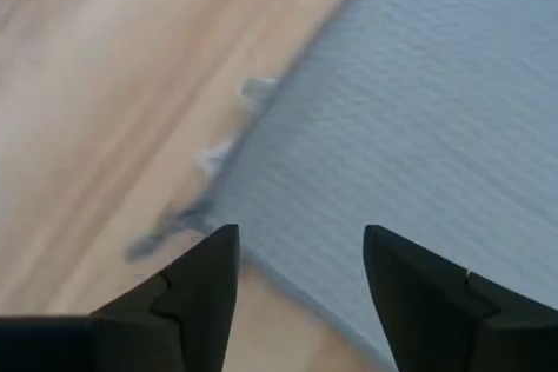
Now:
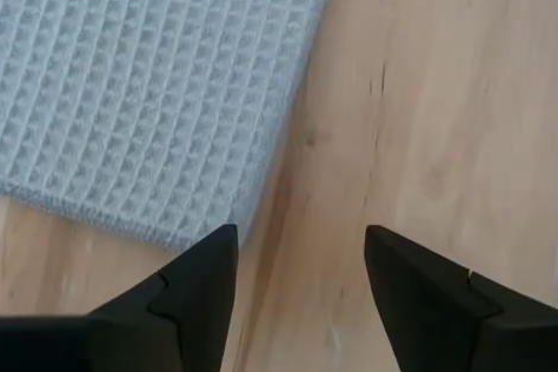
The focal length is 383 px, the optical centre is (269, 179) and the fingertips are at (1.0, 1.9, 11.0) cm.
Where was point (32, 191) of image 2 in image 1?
[345, 325]
